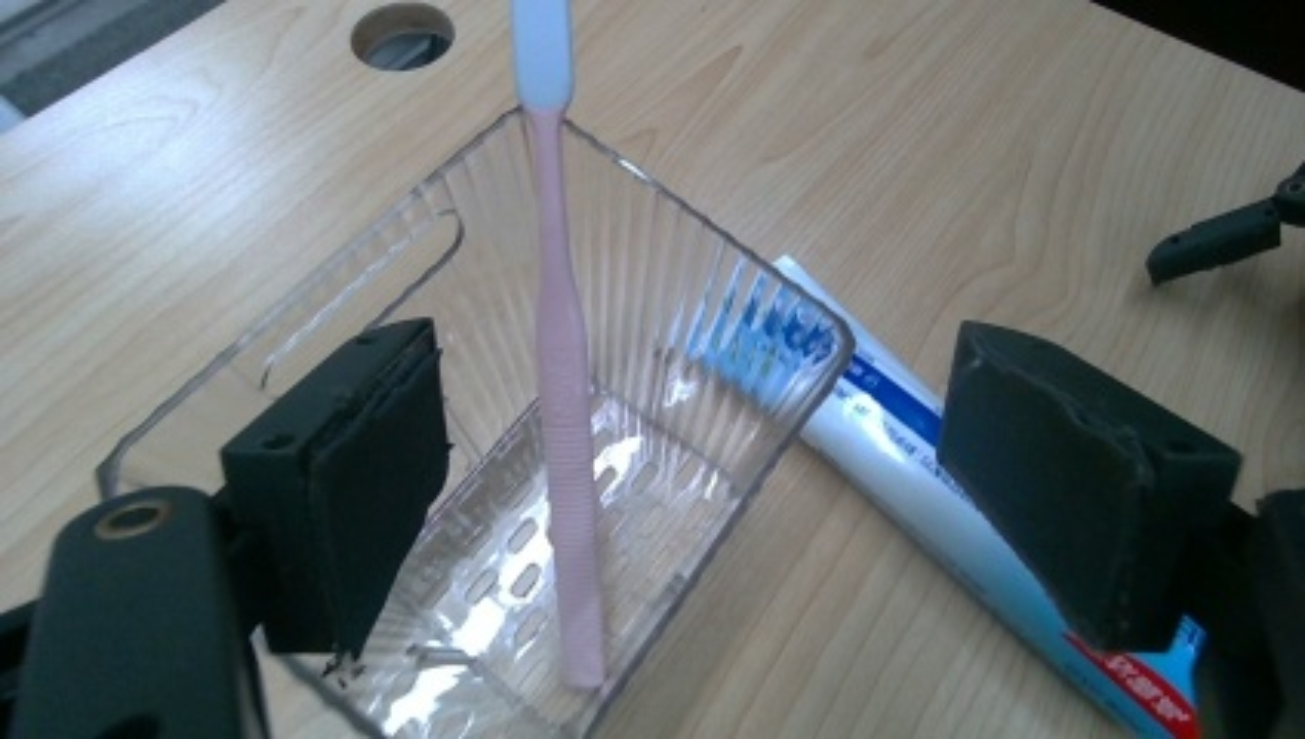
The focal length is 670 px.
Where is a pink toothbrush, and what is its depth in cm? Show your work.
Position in the image: (567, 401)
Endpoints: (535, 345), (584, 343)
Span in pixels = √((584 − 535)² + (345 − 343)²) = 49 px
True span ≈ 1.2 cm
Depth = focal length × true span ÷ span in pixels = 670 × 1.2 ÷ 49 = 16.4 cm
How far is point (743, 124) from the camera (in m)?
0.30
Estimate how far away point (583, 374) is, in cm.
15.9
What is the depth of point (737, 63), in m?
0.32
